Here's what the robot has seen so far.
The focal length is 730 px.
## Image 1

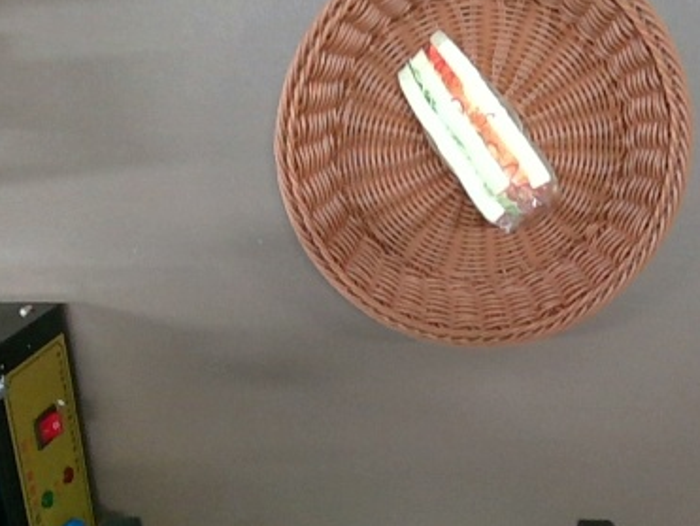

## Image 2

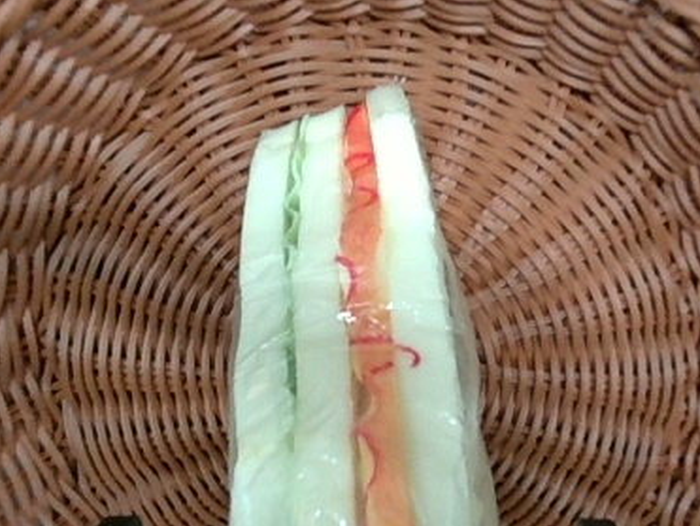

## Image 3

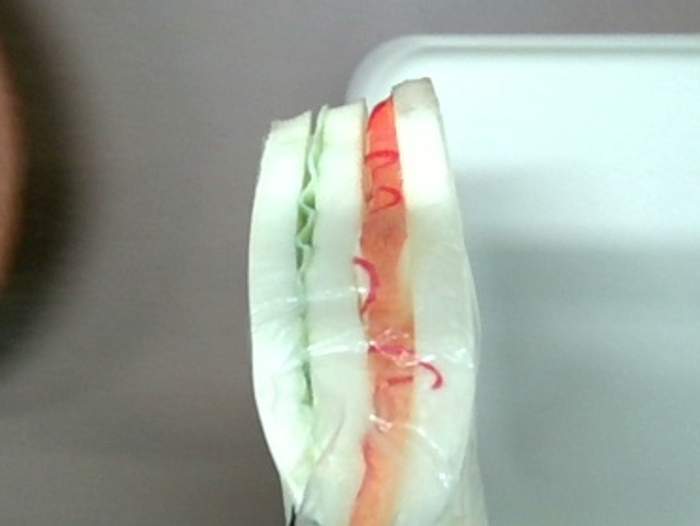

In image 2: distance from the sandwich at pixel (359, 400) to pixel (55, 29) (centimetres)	13.2
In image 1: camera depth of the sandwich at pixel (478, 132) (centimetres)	47.2
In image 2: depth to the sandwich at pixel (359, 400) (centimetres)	15.3
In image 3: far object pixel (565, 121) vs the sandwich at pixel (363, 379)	pixel (565, 121)
